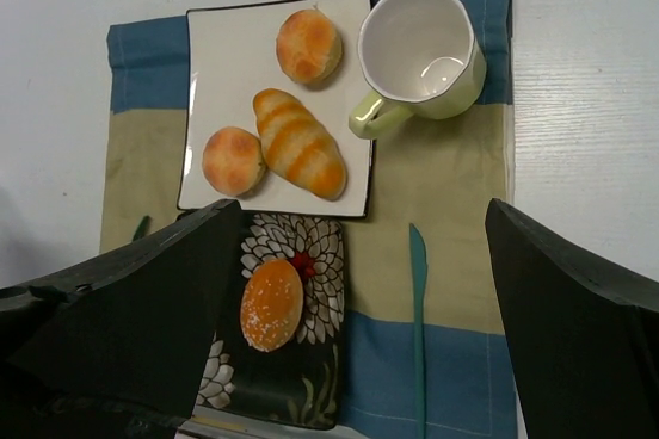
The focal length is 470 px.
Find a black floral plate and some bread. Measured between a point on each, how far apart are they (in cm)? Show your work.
Black floral plate: pixel (288, 385), depth ~ 43.7 cm
Bread: pixel (301, 152), depth ~ 41.6 cm
Gap across the image ~ 22.0 cm
Depth gap = 43.7 - 41.6 = 2.1 cm
Straight-line distance = sqrt(gap across the image**2 + depth gap**2) = sqrt(22.0**2 + 2.1**2) = 22.1 cm
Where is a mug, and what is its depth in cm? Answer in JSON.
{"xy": [423, 62], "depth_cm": 40.6}
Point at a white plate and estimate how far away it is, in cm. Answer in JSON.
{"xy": [232, 39], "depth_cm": 48.6}
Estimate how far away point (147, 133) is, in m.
0.53
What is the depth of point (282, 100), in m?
0.44
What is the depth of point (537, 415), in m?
0.11
